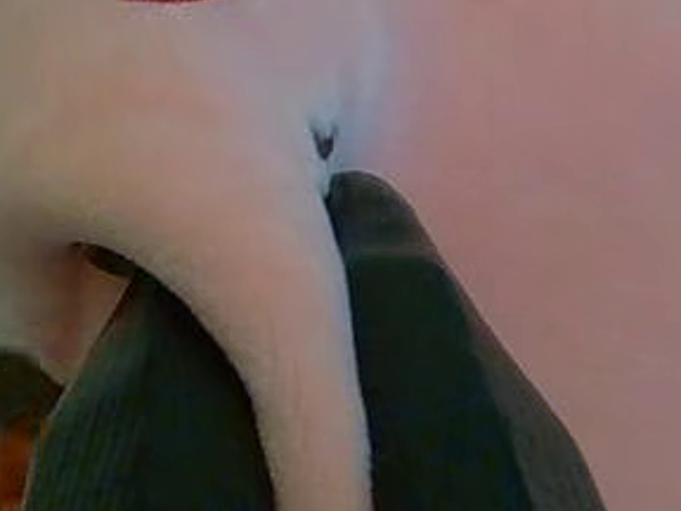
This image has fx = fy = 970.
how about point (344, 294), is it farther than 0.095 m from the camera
no

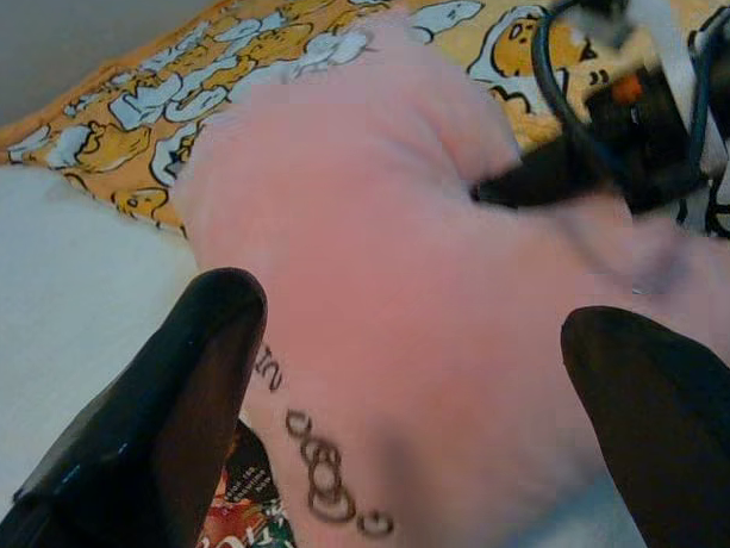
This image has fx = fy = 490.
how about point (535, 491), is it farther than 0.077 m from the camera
yes

